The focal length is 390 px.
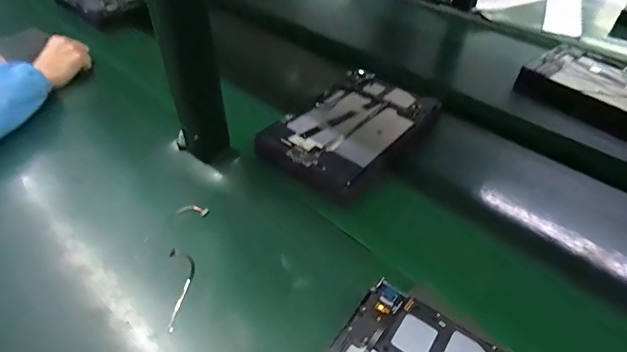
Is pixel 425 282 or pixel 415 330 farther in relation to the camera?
pixel 425 282

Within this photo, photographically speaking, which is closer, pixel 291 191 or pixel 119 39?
pixel 291 191

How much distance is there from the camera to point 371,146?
1.636 feet

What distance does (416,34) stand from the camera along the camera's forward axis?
1224 millimetres

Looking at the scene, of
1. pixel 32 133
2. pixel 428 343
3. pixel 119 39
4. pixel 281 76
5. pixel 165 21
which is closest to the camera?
pixel 428 343

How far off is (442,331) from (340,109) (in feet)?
1.09

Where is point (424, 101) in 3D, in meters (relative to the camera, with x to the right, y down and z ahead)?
(0.162, -0.110, 0.571)

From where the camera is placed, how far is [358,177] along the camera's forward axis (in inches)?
18.07

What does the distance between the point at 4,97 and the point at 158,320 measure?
39.2 centimetres

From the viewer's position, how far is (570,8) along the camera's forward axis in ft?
2.68

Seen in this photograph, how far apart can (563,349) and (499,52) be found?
1.952 feet

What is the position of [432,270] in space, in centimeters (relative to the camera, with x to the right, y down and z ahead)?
(14.6, 11.6, 47.8)

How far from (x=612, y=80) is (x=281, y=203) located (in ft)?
1.84

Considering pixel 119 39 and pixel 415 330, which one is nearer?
pixel 415 330

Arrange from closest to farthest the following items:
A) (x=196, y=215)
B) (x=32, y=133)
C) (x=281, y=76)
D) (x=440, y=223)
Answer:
(x=196, y=215) → (x=440, y=223) → (x=32, y=133) → (x=281, y=76)

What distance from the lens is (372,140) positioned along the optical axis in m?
0.51

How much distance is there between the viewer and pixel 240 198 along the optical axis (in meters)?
0.45

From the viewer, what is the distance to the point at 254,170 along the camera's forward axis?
471mm

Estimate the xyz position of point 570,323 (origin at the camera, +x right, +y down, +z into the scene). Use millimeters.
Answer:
(282, 162, 427)

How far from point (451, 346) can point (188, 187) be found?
1.071 feet

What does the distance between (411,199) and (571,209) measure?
0.624ft

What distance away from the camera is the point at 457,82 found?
2.933ft

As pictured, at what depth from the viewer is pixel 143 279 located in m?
0.39
